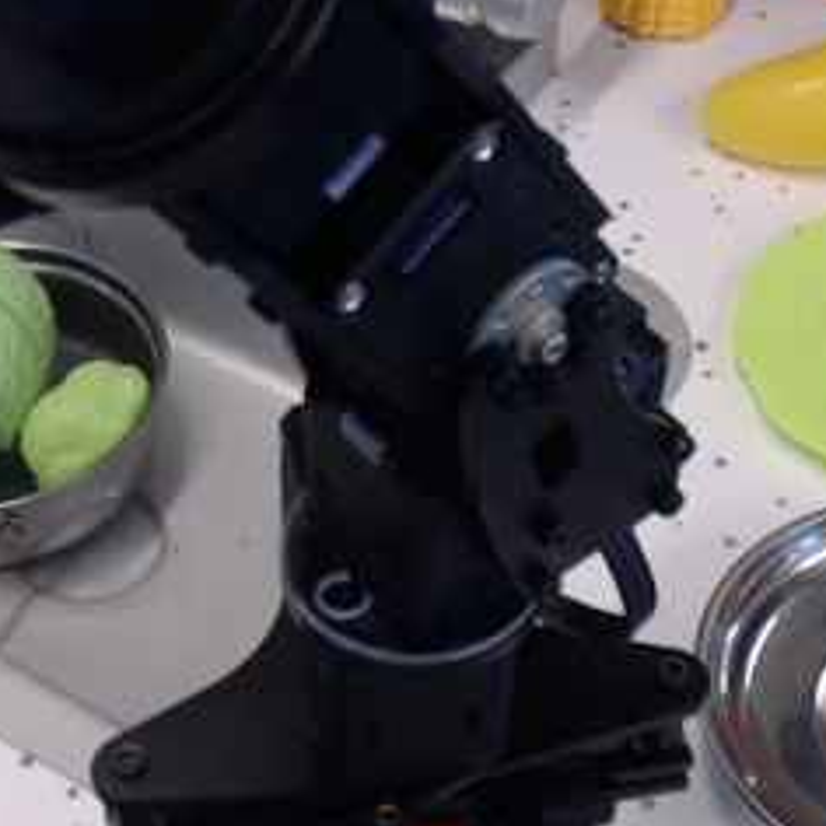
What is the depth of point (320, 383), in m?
0.291
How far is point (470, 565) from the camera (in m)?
0.297
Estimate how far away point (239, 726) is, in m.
0.346
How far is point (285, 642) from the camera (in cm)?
35.7
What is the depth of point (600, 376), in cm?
27.2
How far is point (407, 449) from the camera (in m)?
0.283
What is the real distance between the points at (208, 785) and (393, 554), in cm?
6.6
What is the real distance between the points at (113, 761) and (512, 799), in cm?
6.9
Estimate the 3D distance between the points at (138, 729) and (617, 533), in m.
0.091
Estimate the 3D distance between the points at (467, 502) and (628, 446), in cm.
2.4
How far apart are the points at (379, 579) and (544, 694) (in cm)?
6.1
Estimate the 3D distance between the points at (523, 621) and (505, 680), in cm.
2.2
